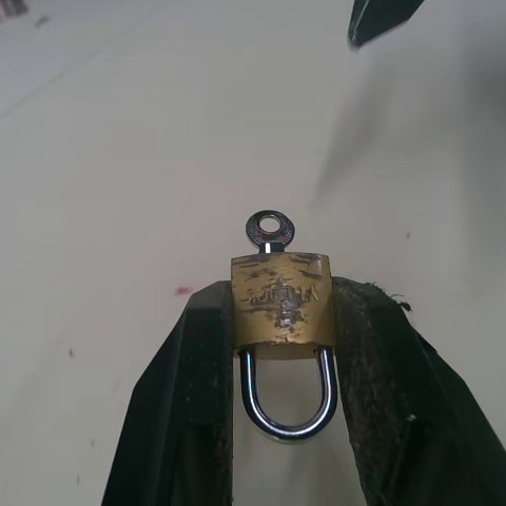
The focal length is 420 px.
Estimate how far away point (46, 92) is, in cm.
30.9
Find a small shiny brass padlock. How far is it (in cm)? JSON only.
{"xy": [284, 315], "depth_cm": 9.0}
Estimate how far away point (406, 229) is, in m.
0.168
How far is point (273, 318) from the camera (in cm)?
9.0
